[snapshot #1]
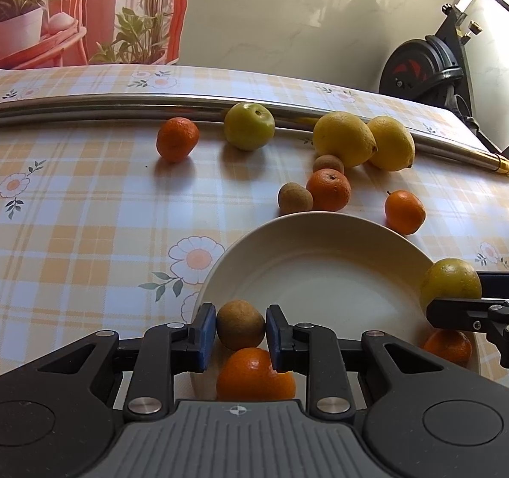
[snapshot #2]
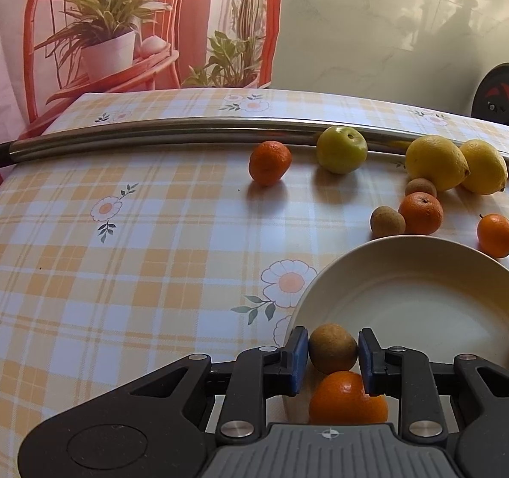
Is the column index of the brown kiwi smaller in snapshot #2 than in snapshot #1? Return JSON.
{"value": "no"}
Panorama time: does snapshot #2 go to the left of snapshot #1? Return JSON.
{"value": "yes"}
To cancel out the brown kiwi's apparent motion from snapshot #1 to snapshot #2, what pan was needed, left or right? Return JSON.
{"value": "right"}
